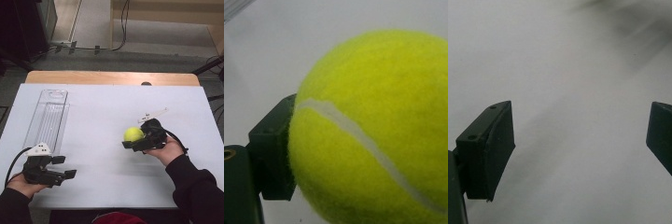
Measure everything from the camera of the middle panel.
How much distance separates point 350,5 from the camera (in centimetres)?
21.3

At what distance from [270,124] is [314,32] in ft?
0.519

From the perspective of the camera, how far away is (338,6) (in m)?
0.219

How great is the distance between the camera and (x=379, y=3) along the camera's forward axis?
0.201 meters

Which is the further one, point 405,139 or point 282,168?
point 282,168

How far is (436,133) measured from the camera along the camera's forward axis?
5.1 cm

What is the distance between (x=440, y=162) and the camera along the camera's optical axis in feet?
0.166

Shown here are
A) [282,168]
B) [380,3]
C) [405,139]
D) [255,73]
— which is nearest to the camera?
[405,139]

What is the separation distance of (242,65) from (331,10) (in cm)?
10.3

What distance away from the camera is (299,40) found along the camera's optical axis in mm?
220

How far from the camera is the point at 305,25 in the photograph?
225mm

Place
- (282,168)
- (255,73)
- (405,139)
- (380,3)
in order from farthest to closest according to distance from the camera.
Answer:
(255,73) > (380,3) > (282,168) > (405,139)

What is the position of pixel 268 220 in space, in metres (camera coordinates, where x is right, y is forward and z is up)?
(-0.046, 0.164, -0.075)

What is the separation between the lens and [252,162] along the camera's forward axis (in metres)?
0.075

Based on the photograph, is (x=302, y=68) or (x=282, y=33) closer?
(x=302, y=68)

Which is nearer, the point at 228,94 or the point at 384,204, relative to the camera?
the point at 384,204

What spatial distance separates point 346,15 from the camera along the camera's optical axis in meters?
0.210

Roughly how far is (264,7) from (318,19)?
2.96 inches

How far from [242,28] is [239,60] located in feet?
0.143

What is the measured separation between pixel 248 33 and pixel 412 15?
172 millimetres

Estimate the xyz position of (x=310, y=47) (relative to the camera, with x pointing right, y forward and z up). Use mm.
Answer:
(-22, 211, 59)

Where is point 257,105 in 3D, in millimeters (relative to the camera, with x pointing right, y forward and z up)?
(-68, 209, 6)
